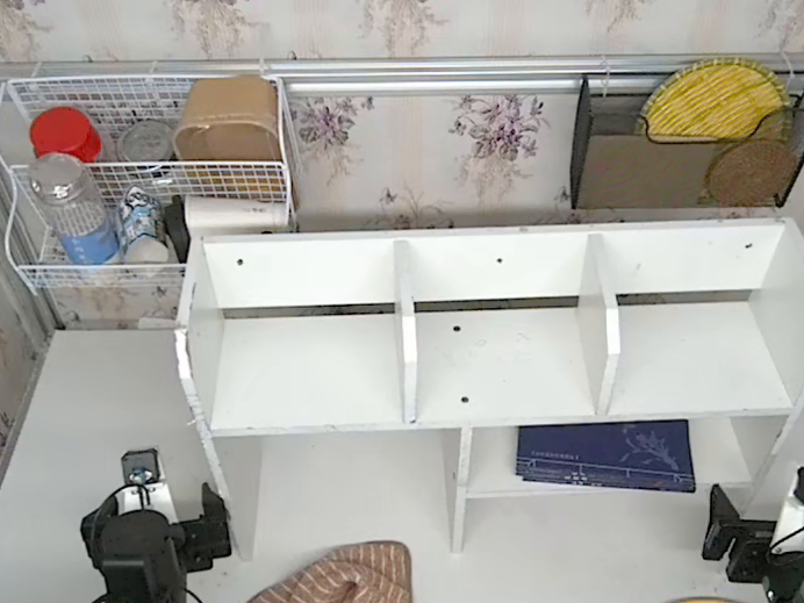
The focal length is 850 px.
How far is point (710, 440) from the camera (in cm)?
94.5
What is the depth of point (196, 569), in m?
0.87
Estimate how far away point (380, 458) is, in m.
1.09
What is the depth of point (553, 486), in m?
0.90
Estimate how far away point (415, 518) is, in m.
1.01
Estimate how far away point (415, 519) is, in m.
1.00
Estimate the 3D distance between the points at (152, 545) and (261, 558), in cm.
28.1
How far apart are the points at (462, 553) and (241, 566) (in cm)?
25.8
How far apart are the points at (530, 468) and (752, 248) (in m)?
0.31
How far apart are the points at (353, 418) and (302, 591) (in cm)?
21.9
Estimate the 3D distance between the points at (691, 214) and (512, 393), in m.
0.50
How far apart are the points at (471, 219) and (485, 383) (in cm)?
37.6
